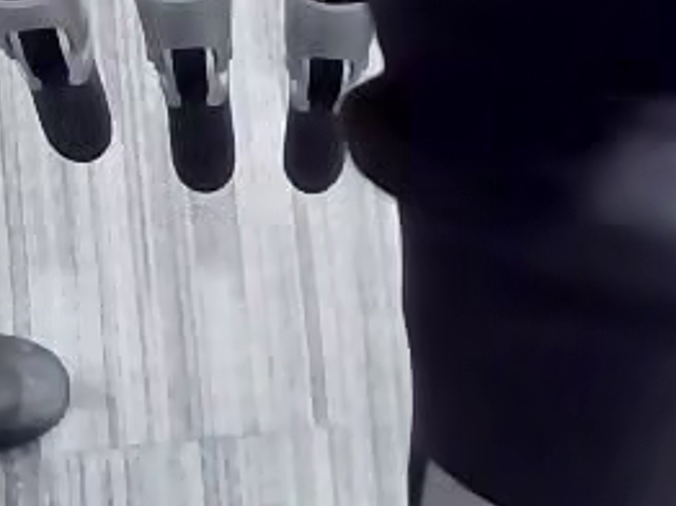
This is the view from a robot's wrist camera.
> Which is closest to the camera between the point at x=568, y=406 and the point at x=11, y=414? Tell me briefly.
the point at x=568, y=406
> What's the range from the camera to the point at x=94, y=285? Tell me briefly.
Around 19.9 inches.
> Estimate the distance from the camera to the point at x=16, y=21. Tell me briefly.
5.7 inches from the camera.
